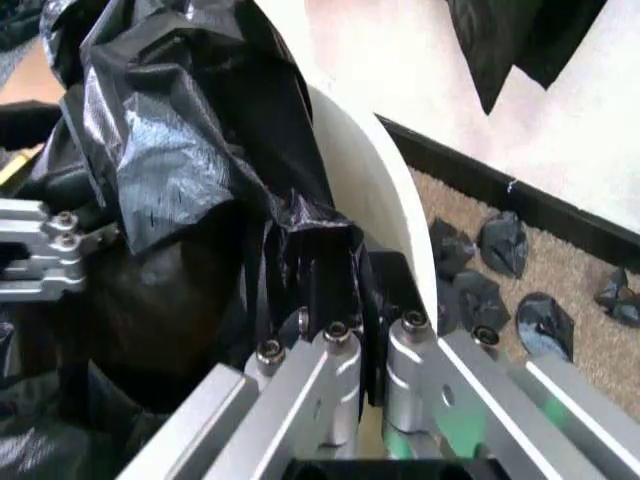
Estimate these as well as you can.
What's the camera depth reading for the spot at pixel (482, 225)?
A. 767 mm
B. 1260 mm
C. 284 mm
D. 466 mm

D

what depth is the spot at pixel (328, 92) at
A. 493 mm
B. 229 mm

B

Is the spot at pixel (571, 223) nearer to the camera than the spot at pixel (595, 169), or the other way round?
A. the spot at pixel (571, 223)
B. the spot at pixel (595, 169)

B

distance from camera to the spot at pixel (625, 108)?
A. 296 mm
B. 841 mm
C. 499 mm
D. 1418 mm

A

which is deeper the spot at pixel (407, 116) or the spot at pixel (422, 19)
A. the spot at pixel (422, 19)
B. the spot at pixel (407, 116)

B

